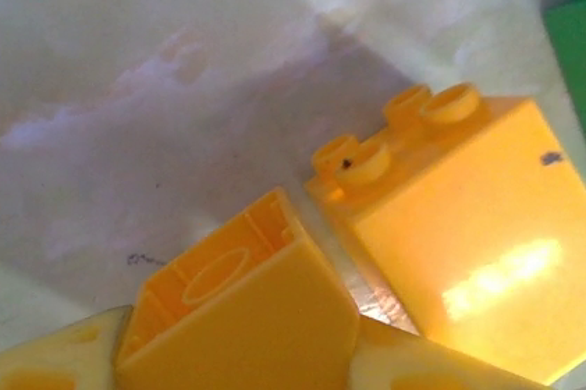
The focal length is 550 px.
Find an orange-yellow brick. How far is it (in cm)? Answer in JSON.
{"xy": [464, 199], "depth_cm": 7.7}
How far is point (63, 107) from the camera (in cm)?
10.3
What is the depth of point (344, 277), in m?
0.11
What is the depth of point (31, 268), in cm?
10.5
